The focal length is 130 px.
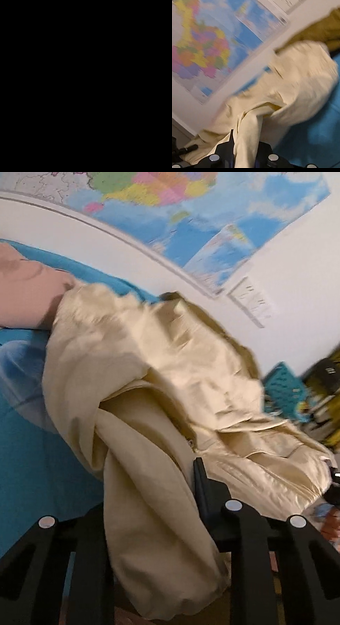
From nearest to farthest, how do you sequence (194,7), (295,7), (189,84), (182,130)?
(295,7), (194,7), (189,84), (182,130)

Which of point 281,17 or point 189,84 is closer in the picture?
point 281,17

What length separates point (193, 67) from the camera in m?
0.805

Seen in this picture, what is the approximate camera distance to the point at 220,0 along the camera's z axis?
49.0cm

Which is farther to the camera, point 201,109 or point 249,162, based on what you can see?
point 201,109

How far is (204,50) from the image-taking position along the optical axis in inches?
27.47

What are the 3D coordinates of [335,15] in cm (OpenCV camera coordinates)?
(24.6, -22.2, 29.5)

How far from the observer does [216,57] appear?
700mm

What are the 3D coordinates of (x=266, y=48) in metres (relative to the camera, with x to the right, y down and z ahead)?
(0.049, -0.161, 0.564)

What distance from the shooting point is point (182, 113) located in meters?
1.247

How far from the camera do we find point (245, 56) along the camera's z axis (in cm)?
63.3

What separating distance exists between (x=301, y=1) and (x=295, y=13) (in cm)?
5.4

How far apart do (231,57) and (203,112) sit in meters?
0.657

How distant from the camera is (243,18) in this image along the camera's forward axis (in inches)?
20.30

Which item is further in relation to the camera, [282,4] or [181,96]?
[181,96]

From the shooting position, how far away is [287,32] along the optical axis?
1.573 feet

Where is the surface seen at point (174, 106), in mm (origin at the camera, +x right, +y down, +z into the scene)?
(-926, 237, 1232)

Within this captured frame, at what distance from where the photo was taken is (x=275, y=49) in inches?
20.71

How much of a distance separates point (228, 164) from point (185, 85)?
1.064 m

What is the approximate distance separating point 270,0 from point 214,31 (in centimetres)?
32.8

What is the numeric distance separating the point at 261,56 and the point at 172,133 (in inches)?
57.16

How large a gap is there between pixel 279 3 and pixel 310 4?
0.386 ft

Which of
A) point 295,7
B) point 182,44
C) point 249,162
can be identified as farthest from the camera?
point 182,44
